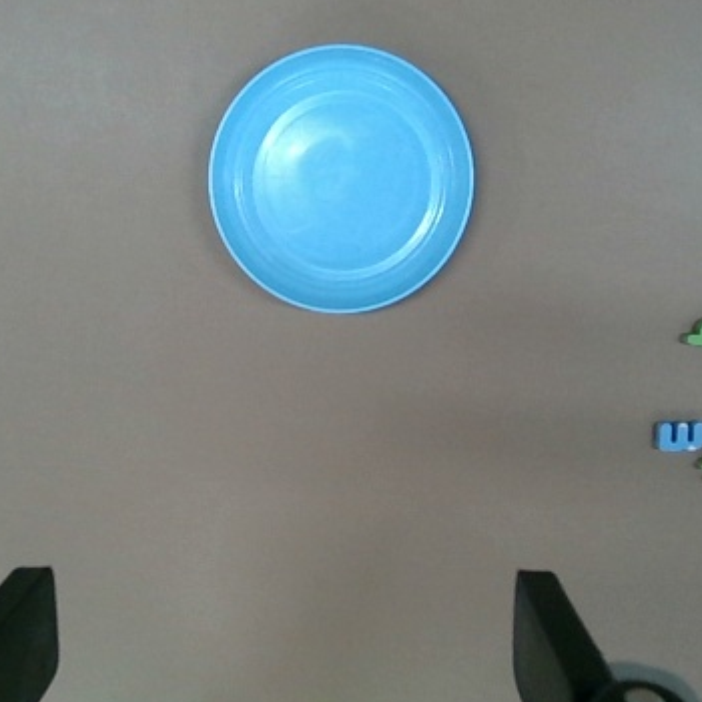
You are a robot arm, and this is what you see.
Question: Hey, how wide's the blue plate?
a) 0.333 m
b) 0.198 m
Answer: b

Question: How far away does the blue plate sit from the point where this was shot?
a) 0.320 m
b) 0.599 m
Answer: b

